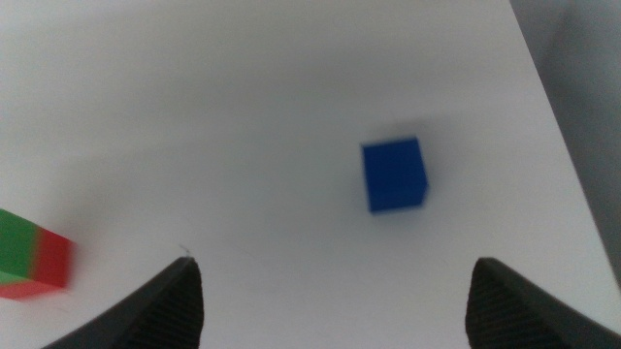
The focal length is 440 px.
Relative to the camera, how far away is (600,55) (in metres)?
0.554

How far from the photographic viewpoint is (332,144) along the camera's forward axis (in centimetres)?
43.9

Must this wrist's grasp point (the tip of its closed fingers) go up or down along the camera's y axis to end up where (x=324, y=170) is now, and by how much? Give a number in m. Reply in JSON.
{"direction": "up", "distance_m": 0.035}

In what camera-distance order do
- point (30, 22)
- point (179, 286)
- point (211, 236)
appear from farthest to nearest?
point (30, 22) > point (211, 236) > point (179, 286)

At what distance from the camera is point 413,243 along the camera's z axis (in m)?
0.394

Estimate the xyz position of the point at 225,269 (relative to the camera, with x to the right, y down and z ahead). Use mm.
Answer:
(-78, 88, 401)

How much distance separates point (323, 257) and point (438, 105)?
0.192m

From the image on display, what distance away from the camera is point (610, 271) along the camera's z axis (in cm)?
36.8

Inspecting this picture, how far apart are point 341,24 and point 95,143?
299 mm

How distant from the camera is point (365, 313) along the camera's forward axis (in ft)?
1.234

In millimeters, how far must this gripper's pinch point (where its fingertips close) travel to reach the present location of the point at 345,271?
278

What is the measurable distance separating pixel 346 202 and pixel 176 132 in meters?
0.197

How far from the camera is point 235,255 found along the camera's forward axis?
405mm

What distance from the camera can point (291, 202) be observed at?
1.377 feet

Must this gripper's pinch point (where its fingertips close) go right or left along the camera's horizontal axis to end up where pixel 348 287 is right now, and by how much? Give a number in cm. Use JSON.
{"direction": "right", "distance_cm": 2.7}

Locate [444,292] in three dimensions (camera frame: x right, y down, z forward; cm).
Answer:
(11.5, 10.2, 37.6)

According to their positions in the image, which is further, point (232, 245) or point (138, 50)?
point (138, 50)

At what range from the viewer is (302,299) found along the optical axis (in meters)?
0.385

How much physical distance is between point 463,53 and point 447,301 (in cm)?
25.7

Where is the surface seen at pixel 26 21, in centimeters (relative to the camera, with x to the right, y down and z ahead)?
(-35.9, -19.2, 55.5)

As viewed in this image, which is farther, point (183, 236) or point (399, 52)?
point (399, 52)

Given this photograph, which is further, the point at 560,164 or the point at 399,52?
the point at 399,52

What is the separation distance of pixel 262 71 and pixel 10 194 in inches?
11.44

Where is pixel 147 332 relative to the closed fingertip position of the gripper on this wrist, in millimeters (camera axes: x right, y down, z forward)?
(-38, -1, -34)

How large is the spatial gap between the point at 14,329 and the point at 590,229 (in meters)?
0.521

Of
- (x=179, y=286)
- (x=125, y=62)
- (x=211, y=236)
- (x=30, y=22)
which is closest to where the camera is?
(x=179, y=286)

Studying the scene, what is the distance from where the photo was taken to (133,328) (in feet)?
0.265
